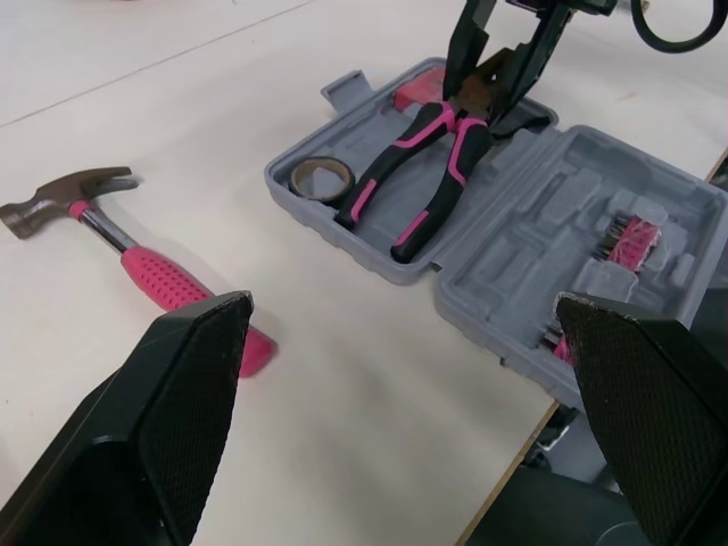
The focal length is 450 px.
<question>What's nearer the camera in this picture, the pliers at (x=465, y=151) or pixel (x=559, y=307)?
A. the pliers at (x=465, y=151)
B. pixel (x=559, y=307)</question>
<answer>B.</answer>
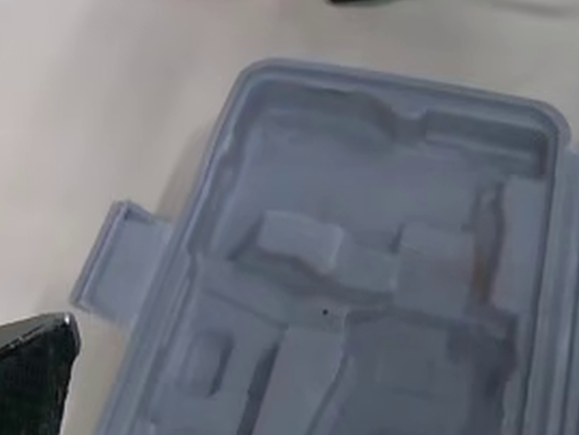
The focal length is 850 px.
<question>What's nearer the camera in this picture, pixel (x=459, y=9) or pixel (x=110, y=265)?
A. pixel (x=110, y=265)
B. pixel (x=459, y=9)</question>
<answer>A.</answer>
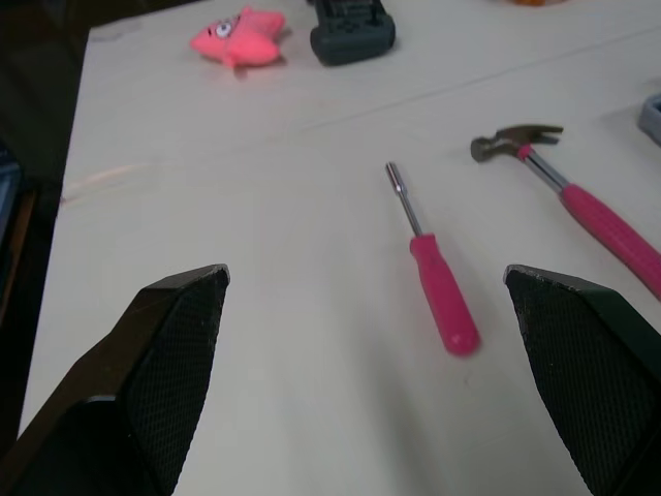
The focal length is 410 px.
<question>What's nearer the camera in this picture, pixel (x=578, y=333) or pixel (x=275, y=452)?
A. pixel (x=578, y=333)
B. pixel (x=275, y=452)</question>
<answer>A.</answer>
